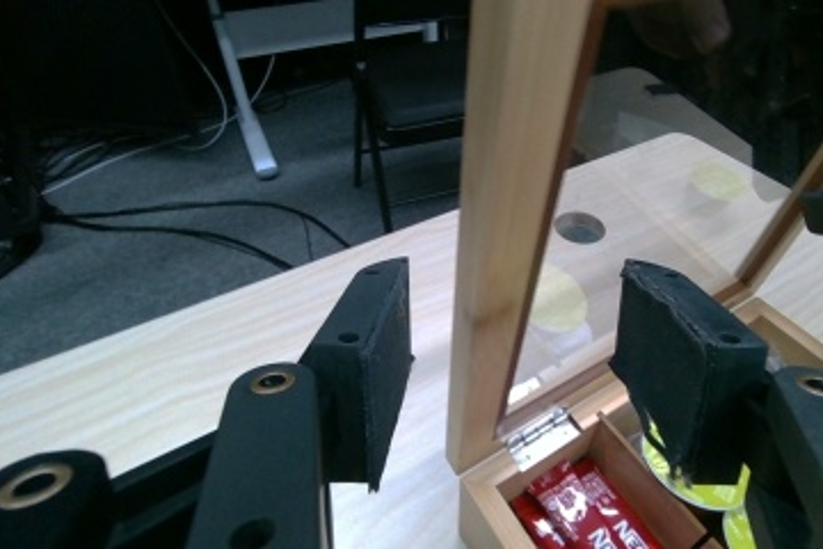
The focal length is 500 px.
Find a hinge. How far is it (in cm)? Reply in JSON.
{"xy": [552, 428], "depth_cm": 25.3}
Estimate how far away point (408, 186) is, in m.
1.626
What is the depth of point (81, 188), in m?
1.569
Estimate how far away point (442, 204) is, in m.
1.571
